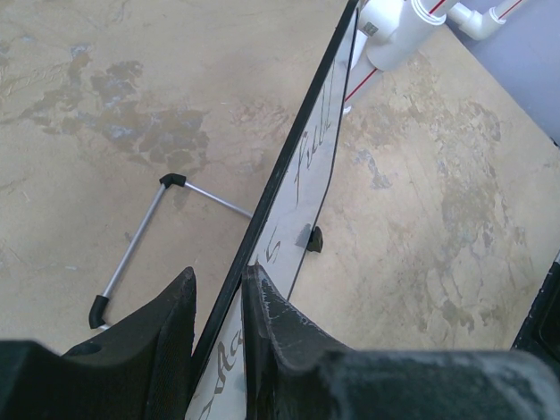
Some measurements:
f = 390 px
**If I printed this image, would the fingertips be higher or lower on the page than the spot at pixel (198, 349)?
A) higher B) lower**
A) higher

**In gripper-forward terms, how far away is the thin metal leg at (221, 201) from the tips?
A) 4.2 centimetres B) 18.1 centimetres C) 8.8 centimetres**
B) 18.1 centimetres

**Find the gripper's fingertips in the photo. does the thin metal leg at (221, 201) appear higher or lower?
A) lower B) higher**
B) higher

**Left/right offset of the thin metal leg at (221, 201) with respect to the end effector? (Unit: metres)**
Left: 0.015 metres.

